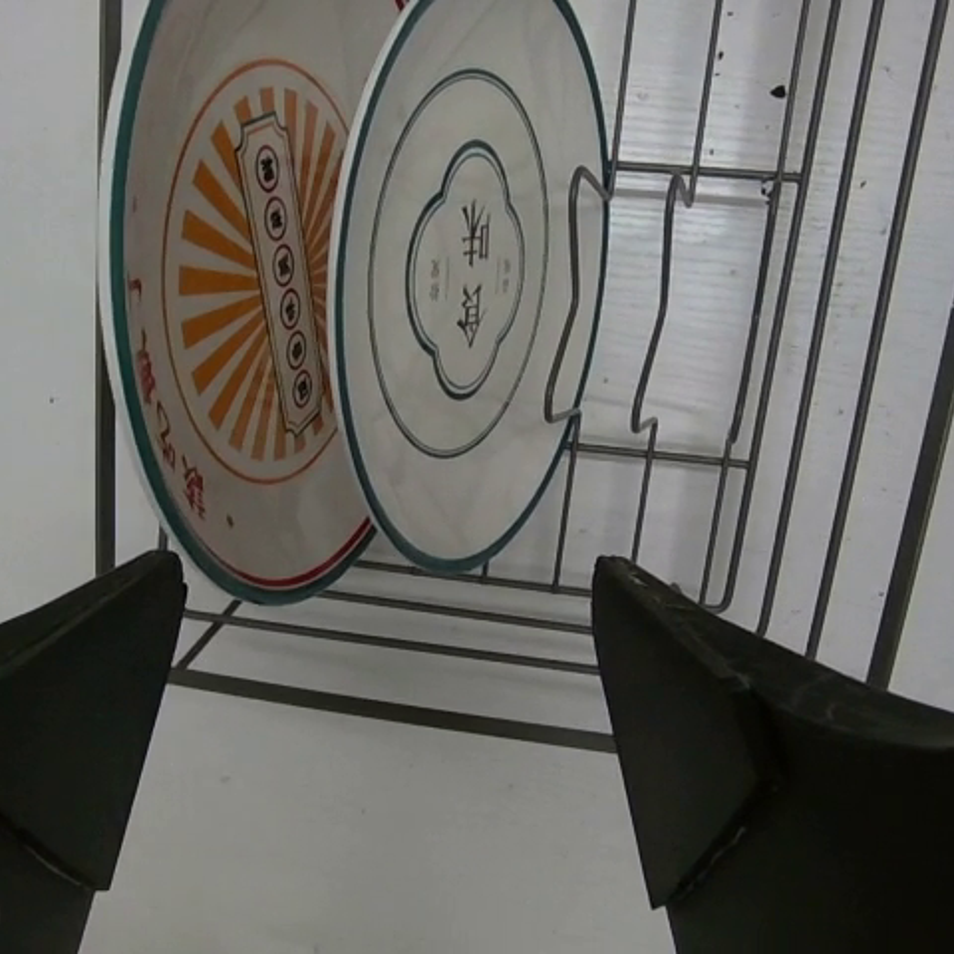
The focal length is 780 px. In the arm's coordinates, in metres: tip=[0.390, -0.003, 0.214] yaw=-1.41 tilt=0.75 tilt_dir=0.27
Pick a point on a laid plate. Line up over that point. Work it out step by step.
Laid plate: pixel (479, 120)
Spot straight below the gripper: (420, 506)
Gap right in the picture ≈ 0.015 m
Gap up in the picture ≈ 0.112 m
Picture right, in the arm's axes = (cos(yaw), sin(yaw)) = (cos(-1.41), sin(-1.41)) = (0.160, -0.987)
Picture up, in the arm's axes = (-sin(yaw), cos(yaw)) = (0.987, 0.160)
Move = gap right × picture right + gap up × picture up = 0.015 × (0.160, -0.987) + 0.112 × (0.987, 0.160) = (0.113, 0.003) m
Goal = tip + move = (0.390, -0.003) + (0.113, 0.003) = (0.503, 0.000) m
Length of the move = √(0.113² + 0.003²) = 0.113 m
Already lined up (within 0.02 m)? 0.113 ≥ 0.02, so no
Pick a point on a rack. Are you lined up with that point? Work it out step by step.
Rack: pixel (533, 597)
Spot straight below the gripper: (420, 506)
Gap right in the picture ≈ 0.040 m
Gap up in the picture ≈ -0.062 m
Picture right, in the arm's axes = (cos(yaw), sin(yaw)) = (cos(-1.41), sin(-1.41)) = (0.160, -0.987)
Picture up, in the arm's axes = (-sin(yaw), cos(yaw)) = (0.987, 0.160)
Move = gap right × picture right + gap up × picture up = 0.040 × (0.160, -0.987) + (-0.062) × (0.987, 0.160) = (-0.055, -0.049) m
Goal = tip + move = (0.390, -0.003) + (-0.055, -0.049) = (0.335, -0.052) m
Length of the move = √((-0.055)² + (-0.049)²) = 0.074 m
Lined up (within 0.02 m)? 0.074 ≥ 0.02, so no
